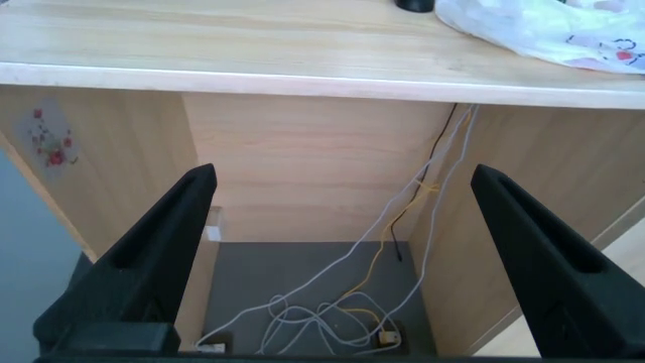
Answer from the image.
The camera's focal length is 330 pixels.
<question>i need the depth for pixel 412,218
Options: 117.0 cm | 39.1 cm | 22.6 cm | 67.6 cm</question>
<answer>117.0 cm</answer>
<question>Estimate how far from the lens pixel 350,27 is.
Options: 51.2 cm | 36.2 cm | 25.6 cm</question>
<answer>36.2 cm</answer>
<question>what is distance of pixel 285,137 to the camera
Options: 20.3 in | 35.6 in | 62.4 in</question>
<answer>35.6 in</answer>
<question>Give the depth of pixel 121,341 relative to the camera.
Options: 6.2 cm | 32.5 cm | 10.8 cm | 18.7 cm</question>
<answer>6.2 cm</answer>
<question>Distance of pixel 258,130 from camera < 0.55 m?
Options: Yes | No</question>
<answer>No</answer>
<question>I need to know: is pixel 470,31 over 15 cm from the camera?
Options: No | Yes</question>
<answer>Yes</answer>
